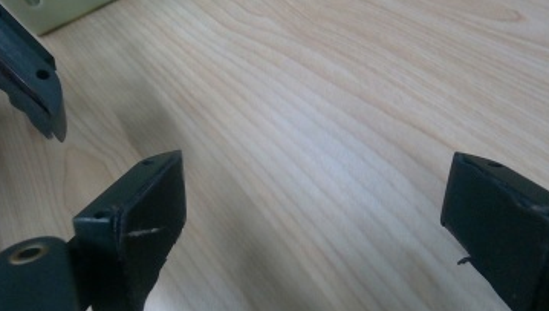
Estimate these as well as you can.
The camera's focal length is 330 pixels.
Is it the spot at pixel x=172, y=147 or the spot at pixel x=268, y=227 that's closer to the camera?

the spot at pixel x=268, y=227

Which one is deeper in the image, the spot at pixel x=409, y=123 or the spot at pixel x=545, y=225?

the spot at pixel x=409, y=123

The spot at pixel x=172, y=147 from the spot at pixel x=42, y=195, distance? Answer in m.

0.061 meters

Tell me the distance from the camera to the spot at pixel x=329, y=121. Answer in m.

0.154 meters

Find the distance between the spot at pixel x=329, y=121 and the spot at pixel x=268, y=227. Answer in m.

0.057 meters

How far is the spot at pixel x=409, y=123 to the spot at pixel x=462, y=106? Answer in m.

0.027 meters

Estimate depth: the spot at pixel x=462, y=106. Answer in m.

0.149 meters

